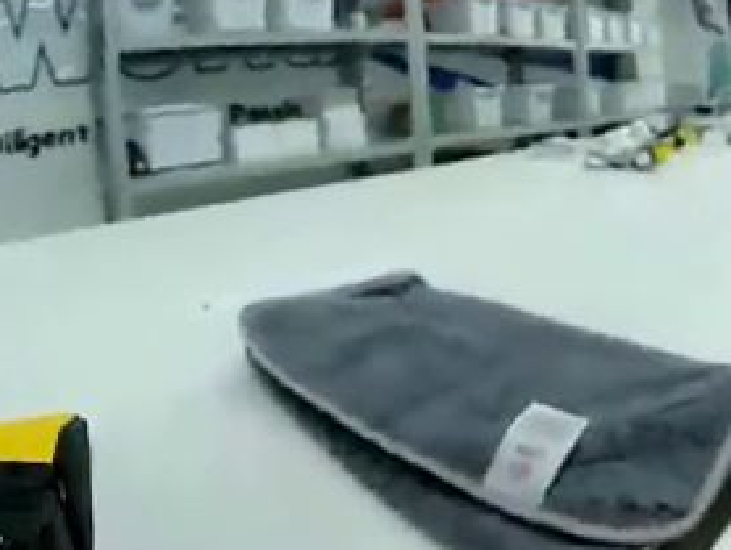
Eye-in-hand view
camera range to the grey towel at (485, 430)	0.27 m
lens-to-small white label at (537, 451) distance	0.23 m
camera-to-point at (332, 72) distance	3.07 m
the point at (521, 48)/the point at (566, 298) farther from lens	the point at (521, 48)
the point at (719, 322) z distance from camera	0.38 m
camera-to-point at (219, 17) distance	2.01 m
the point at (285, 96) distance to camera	2.95 m
